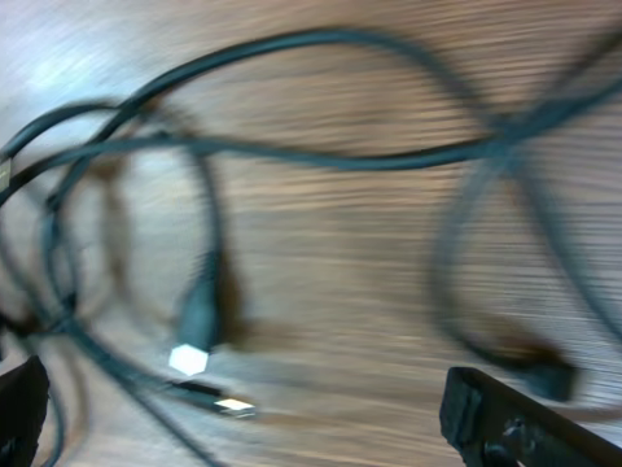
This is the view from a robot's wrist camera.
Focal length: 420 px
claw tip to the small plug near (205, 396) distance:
0.129 meters
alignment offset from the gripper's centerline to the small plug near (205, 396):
left: 0.024 meters / down: 0.092 meters
